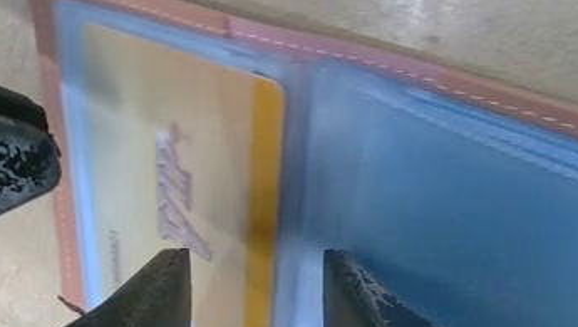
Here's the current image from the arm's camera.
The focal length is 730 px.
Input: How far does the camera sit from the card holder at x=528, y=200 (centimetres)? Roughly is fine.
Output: That's 12 cm.
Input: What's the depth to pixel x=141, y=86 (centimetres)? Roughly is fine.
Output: 17 cm.
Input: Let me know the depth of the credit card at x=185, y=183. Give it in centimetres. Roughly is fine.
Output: Depth: 17 cm.
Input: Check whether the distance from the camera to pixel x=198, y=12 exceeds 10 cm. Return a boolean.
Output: true
